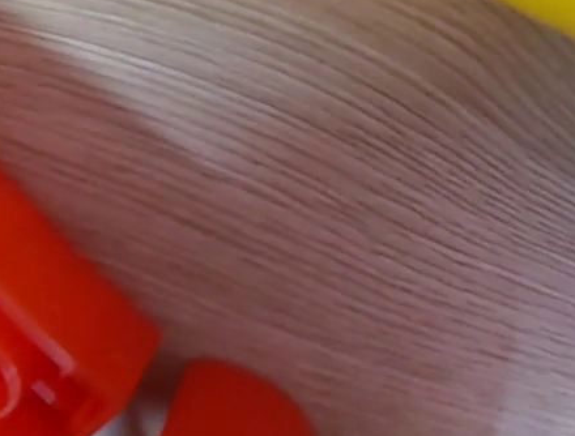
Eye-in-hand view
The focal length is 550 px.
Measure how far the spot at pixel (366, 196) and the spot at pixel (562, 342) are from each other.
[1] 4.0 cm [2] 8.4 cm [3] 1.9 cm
1

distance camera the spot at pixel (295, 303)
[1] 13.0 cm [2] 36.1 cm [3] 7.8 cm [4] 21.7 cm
3

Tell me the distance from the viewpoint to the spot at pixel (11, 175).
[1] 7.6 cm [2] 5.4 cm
1

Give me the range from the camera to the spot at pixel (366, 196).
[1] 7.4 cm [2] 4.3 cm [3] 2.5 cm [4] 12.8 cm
1

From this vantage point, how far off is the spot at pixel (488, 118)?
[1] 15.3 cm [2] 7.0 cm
2

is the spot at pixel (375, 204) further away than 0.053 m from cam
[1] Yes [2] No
1

